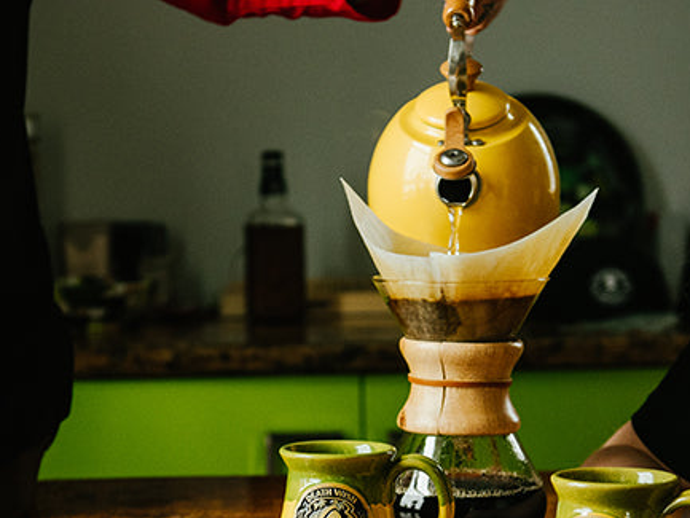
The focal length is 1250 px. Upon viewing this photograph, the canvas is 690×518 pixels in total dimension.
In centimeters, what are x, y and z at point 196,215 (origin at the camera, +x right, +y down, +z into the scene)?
(-32, -9, 271)

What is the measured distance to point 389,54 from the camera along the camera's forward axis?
2696 mm

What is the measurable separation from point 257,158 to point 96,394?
0.74 m

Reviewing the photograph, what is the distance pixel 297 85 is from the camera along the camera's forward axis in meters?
2.70

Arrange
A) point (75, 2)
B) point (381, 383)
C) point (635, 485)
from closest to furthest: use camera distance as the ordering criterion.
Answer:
point (635, 485), point (381, 383), point (75, 2)

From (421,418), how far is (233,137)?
1.73m

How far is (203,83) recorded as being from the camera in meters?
2.70

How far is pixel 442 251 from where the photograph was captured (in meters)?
1.05

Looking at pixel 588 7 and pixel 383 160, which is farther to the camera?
pixel 588 7

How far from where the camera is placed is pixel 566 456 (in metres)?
2.22

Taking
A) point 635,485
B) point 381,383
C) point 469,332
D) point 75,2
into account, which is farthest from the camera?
point 75,2

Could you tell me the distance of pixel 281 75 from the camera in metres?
2.70

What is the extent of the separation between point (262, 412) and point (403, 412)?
3.72 feet

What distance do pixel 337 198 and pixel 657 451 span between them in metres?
1.52

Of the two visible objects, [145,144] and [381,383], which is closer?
[381,383]

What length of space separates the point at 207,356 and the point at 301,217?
61 cm

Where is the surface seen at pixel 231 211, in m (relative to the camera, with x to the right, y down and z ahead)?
(-0.24, -0.10, 2.71)

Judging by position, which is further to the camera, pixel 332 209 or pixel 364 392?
pixel 332 209

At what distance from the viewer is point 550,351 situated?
2.19 m

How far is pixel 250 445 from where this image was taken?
7.16ft

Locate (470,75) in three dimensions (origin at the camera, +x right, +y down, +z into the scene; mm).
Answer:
(105, -152, 1052)

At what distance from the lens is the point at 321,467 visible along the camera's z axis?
0.89m

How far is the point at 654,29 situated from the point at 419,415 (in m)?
1.89
